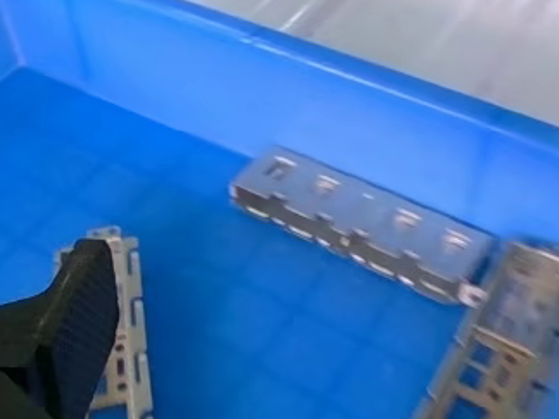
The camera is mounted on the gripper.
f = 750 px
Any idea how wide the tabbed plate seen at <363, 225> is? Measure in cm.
~3.6 cm.
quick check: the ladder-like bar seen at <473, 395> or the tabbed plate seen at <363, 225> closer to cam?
The ladder-like bar.
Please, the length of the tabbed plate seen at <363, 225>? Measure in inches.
~4.6 in.
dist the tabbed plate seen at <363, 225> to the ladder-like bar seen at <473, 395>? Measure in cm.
~8.9 cm.
